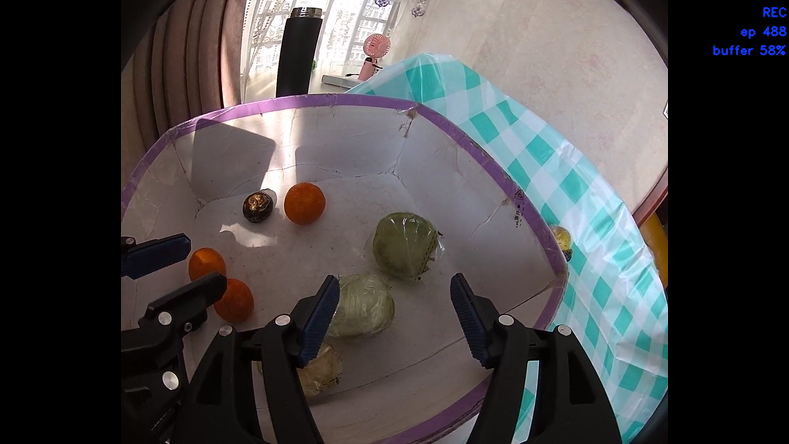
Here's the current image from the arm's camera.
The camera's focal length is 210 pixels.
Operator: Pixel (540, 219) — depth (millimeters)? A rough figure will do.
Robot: 144 mm
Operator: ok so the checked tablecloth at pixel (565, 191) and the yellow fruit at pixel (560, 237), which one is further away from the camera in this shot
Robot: the checked tablecloth
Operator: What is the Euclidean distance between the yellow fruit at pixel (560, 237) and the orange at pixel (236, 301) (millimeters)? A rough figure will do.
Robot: 463 mm
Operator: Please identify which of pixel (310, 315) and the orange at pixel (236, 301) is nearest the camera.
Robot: pixel (310, 315)
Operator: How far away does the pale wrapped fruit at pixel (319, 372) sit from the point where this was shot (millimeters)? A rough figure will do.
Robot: 113 mm
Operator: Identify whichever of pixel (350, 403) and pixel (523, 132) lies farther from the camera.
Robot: pixel (523, 132)
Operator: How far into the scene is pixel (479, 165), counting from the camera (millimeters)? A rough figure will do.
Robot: 194 mm
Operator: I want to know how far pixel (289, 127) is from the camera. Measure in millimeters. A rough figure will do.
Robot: 194 mm
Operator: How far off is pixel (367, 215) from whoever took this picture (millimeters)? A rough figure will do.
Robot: 254 mm
